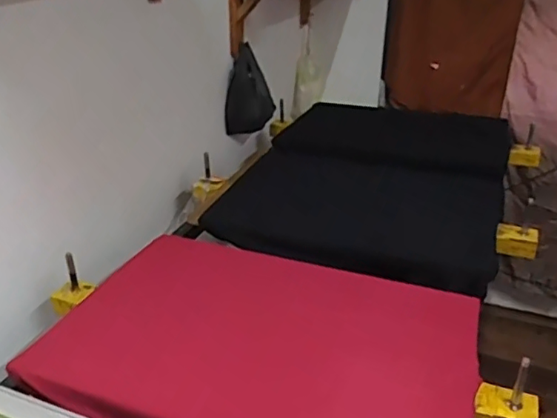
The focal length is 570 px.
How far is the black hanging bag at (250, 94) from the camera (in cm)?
162.5
